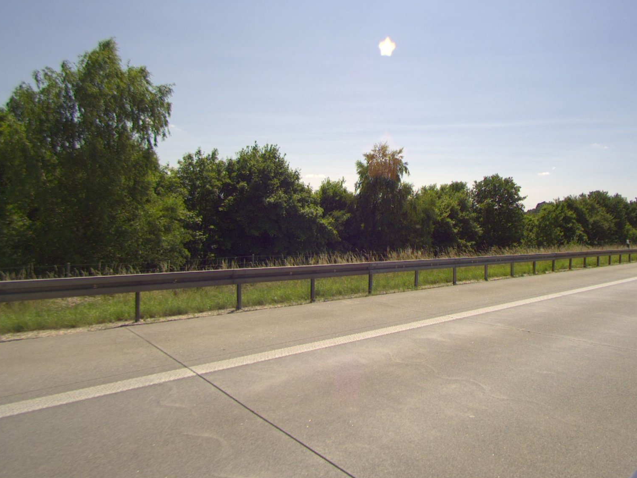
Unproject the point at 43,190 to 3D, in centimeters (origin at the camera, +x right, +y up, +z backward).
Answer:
(-1173, 202, -1841)

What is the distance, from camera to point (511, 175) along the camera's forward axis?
178 feet

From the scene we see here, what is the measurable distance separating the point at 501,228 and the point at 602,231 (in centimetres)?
3236

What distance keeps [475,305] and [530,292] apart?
290 centimetres

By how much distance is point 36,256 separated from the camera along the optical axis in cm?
1956

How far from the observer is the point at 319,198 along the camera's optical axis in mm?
39070

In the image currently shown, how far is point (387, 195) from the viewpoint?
37723 millimetres

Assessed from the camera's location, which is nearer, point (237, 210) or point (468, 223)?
point (237, 210)

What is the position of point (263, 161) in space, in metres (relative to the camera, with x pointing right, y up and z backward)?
(-4.41, 6.11, -34.43)

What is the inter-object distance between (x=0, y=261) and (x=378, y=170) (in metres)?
27.6

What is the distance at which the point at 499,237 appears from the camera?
169ft

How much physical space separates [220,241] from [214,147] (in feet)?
31.6

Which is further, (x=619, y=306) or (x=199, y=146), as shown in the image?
(x=199, y=146)

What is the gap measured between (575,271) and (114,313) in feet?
57.9

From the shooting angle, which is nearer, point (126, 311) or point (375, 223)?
point (126, 311)

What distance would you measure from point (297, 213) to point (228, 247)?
7.71m

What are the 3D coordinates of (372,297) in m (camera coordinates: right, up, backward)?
(1.32, -1.35, -10.06)

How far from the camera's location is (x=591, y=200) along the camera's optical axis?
77.1 m

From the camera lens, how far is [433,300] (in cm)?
967

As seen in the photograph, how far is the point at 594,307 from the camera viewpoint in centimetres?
860

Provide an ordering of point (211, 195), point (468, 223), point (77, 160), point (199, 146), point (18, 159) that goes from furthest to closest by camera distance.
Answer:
point (468, 223) → point (199, 146) → point (211, 195) → point (77, 160) → point (18, 159)

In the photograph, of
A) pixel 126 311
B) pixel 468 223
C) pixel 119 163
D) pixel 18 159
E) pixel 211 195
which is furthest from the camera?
pixel 468 223

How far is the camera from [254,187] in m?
31.8
